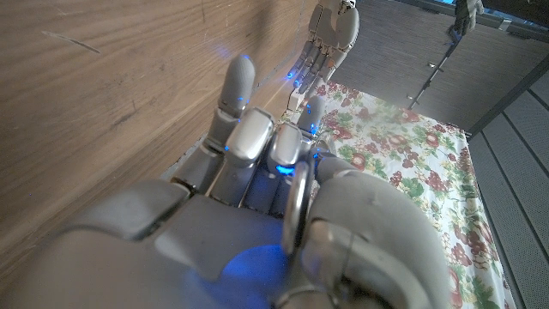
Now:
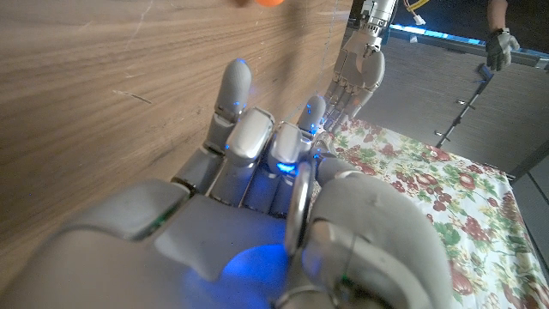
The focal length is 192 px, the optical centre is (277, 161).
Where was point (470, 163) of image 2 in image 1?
[436, 123]
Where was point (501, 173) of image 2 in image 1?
[460, 131]
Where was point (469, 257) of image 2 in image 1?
[430, 206]
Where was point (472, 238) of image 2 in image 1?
[433, 189]
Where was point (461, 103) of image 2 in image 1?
[432, 66]
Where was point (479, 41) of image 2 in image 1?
[452, 1]
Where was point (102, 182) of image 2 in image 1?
[51, 149]
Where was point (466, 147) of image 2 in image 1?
[432, 108]
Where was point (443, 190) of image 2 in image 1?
[411, 149]
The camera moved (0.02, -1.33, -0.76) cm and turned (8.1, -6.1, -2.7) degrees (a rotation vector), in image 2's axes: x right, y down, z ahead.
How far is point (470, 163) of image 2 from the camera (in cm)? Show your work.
In image 1: (436, 123)
Lens distortion: small
With the camera's turn undone = (436, 123) rotated by (-8.1, 6.1, 2.7) degrees = (472, 157)
Parallax in y = 157 - 163 = -6 px, too small to triangulate
Depth by eye ≈ 88.8 cm
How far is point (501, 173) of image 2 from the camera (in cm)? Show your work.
In image 1: (460, 131)
Lens distortion: small
With the camera's turn undone = (460, 131) rotated by (-8.1, 6.1, 2.7) degrees = (502, 167)
Parallax in y = 167 - 173 = -6 px, too small to triangulate
Depth by eye ≈ 85.0 cm
